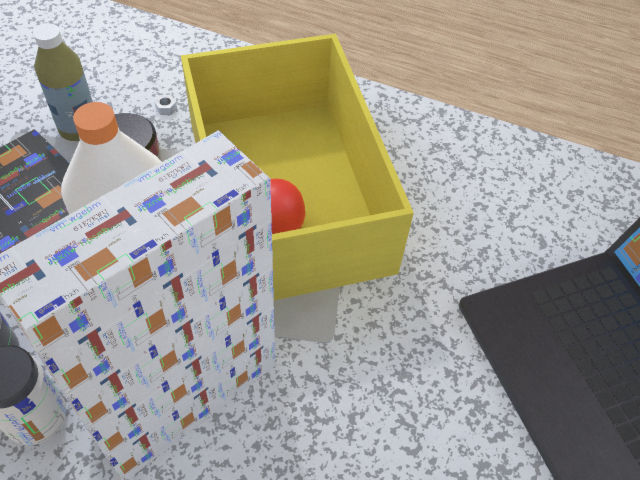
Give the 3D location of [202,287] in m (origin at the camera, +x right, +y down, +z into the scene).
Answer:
(-0.090, 0.036, 0.525)

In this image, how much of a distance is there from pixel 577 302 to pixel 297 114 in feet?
1.46

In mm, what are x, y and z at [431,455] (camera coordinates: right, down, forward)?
(113, 218, 697)

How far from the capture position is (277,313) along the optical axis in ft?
2.57

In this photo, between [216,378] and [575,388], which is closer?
[216,378]

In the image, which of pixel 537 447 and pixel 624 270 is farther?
pixel 624 270

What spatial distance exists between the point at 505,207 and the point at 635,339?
0.737 feet

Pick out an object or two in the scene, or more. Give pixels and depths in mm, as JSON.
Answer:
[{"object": "bottle", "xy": [60, 79], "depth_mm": 836}]

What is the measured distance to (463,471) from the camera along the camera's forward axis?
0.69m

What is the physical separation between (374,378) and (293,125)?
384 millimetres

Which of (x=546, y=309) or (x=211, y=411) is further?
(x=546, y=309)

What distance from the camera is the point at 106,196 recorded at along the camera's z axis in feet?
1.55

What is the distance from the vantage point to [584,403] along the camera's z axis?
72.3cm

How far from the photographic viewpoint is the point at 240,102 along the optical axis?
92.9 cm

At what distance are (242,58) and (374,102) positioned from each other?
0.710 ft

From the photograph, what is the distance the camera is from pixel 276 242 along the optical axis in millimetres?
699

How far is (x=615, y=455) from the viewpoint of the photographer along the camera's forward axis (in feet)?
2.27

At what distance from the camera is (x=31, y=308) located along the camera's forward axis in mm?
421
